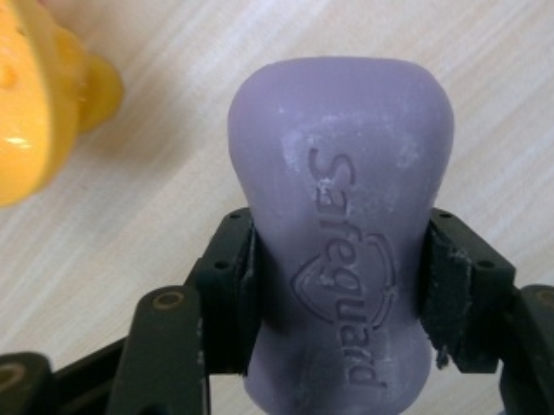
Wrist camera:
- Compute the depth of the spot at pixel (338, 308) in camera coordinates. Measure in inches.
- I'd estimate 2.9 inches.
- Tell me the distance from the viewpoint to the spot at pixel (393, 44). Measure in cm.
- Maybe 14.6 centimetres.
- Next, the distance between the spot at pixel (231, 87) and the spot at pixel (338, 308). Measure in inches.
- Close to 4.4 inches.
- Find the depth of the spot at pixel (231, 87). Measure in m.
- The camera is 0.156 metres from the spot at pixel (231, 87).
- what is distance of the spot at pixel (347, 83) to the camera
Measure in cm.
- 6.8 centimetres, roughly.
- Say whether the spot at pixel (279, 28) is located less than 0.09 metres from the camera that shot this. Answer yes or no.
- No.
